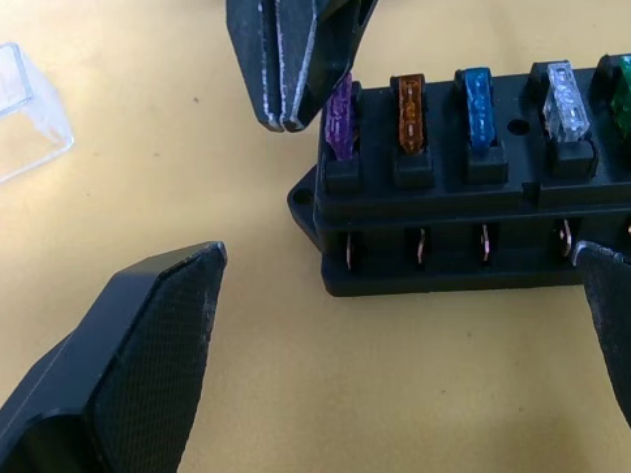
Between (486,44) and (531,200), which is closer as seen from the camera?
(531,200)

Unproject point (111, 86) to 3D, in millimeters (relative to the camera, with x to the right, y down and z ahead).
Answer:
(-73, -53, 187)

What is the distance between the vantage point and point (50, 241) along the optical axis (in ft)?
0.502

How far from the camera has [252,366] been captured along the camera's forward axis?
11.8cm

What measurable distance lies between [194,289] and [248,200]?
5.9 centimetres

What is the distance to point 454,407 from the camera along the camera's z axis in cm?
10.4

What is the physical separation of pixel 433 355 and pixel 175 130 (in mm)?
107

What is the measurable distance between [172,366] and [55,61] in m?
0.173

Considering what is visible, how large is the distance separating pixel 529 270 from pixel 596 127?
0.034 meters

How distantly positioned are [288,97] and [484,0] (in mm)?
125

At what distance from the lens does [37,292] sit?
0.143m

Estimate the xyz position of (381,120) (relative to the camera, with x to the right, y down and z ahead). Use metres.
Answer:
(0.015, -0.026, 0.114)

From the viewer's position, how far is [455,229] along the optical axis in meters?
0.110

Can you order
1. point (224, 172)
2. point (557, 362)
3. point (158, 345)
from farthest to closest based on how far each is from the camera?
point (224, 172) → point (557, 362) → point (158, 345)

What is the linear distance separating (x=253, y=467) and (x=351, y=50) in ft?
0.273

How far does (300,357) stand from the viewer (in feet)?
0.385

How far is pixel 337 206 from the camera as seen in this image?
10.5cm

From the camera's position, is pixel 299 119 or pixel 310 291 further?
pixel 310 291

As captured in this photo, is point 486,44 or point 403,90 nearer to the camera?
point 403,90

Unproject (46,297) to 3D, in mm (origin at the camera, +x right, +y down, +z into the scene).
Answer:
(-71, 16, 142)

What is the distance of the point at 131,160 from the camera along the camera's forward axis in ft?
0.540

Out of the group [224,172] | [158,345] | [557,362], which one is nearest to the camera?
[158,345]

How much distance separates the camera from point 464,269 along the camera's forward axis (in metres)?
0.114
